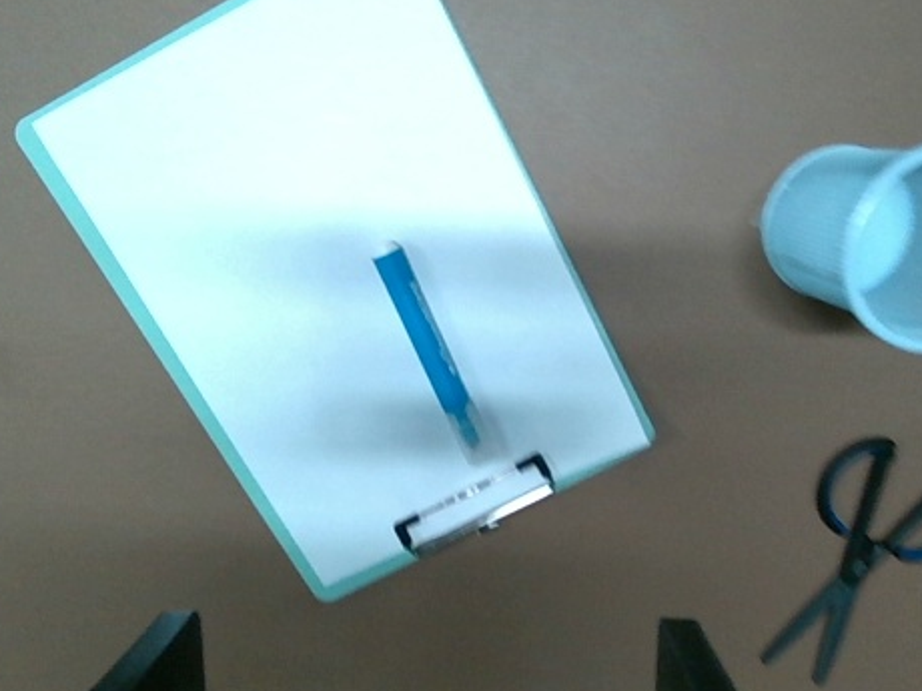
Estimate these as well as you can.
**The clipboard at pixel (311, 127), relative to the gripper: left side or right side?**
left

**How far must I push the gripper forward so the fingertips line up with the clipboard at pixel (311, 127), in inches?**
9.9 in

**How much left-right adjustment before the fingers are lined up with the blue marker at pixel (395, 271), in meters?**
left by 0.034 m

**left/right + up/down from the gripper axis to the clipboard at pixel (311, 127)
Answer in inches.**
left by 3.0 in, then up by 5.9 in

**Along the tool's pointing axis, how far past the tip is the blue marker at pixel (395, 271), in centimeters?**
24.9 cm

